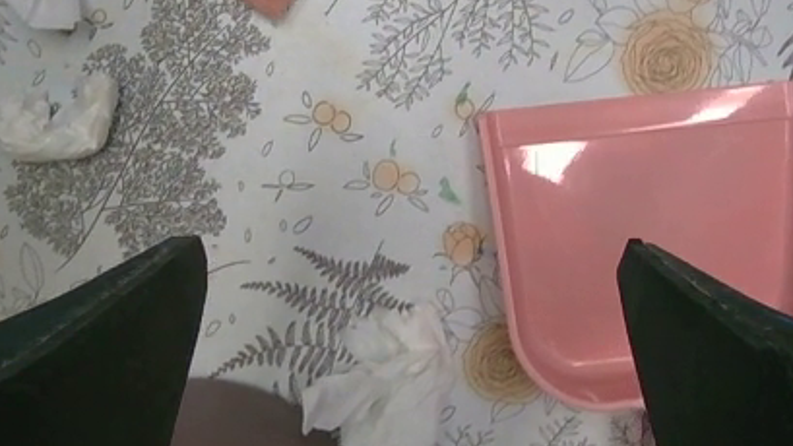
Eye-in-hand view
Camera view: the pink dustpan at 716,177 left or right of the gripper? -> right
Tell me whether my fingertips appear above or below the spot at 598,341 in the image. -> above
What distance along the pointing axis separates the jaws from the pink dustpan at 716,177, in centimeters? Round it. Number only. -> 12
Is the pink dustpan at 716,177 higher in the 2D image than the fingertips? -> yes
